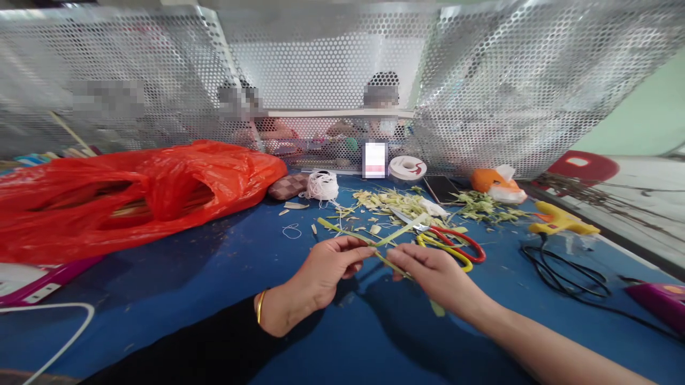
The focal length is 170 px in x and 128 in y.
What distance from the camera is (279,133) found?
3.491ft

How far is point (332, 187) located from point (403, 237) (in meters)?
0.225

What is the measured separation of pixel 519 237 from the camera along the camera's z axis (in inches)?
13.68

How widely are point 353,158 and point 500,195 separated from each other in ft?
1.491

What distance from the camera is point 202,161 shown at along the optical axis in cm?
24.7

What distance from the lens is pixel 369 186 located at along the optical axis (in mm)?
526

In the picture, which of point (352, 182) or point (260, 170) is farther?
point (352, 182)

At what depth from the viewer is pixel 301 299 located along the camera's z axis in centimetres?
17.6

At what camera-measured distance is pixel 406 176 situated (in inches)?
20.01

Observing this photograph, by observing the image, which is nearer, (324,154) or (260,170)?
(260,170)

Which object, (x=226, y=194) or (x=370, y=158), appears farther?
(x=370, y=158)

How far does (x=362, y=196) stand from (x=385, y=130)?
82.1 centimetres

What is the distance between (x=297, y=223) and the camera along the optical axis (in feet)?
1.235

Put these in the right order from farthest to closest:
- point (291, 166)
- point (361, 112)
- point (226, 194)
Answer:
point (361, 112) → point (291, 166) → point (226, 194)

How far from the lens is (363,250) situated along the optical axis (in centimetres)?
22.7

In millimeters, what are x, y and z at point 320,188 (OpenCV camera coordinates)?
(-45, -13, 411)

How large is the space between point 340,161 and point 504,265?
1.818 feet

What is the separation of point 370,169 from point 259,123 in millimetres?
916

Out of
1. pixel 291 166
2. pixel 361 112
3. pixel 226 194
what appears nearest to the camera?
pixel 226 194

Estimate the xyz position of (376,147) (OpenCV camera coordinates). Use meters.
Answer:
(0.130, -0.201, 0.562)

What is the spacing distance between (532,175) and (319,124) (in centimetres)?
106.9

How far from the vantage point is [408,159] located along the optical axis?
538 millimetres

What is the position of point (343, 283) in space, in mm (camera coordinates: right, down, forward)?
(7, 189, 258)
